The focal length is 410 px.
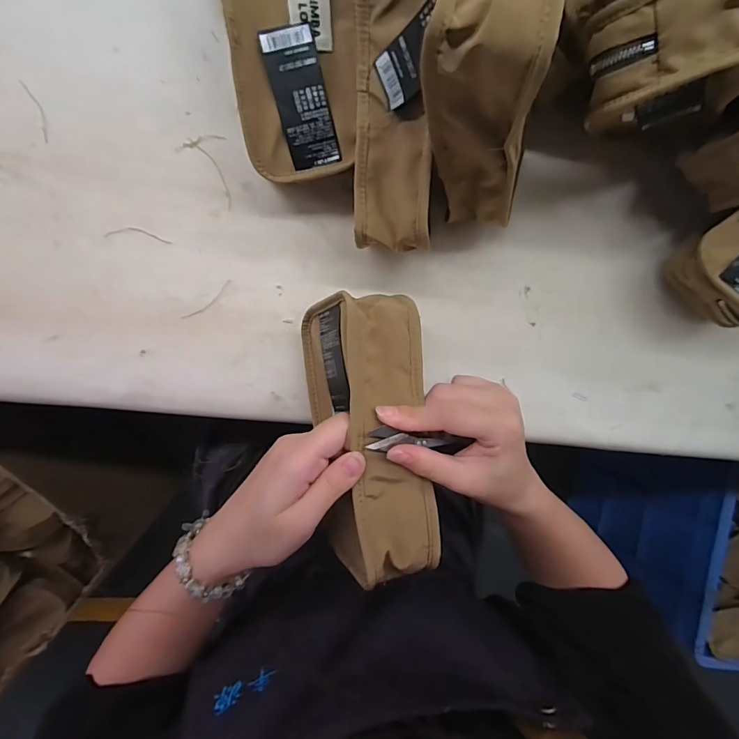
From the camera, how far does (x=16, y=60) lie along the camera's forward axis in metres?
0.308

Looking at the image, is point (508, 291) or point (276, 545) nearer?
point (276, 545)

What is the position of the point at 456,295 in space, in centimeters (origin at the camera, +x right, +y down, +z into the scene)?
(7.8, -6.6, 36.6)

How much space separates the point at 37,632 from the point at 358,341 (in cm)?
87.0

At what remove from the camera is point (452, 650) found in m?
0.276

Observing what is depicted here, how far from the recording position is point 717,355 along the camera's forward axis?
40.3cm

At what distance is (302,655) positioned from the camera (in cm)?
28.1

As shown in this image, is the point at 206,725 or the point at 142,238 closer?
the point at 206,725

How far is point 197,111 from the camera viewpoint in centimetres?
32.9

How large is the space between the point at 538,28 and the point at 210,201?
0.257m

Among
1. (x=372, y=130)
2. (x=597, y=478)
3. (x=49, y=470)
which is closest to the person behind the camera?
(x=372, y=130)

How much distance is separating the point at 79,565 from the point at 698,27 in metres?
1.071

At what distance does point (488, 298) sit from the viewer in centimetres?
36.9

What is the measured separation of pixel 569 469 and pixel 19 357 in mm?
1188

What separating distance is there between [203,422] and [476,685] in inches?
16.65

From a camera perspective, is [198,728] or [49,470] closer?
[198,728]

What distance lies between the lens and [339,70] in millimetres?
285

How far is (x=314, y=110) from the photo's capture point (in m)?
0.286

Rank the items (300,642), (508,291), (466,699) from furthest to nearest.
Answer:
(508,291) > (300,642) > (466,699)

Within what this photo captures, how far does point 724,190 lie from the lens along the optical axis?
0.314 metres

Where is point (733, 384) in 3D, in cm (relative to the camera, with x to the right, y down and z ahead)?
(36.0, 1.5, 40.7)

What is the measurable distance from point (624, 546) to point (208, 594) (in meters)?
1.029

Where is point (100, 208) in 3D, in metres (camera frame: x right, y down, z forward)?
(-0.212, -0.126, 0.323)
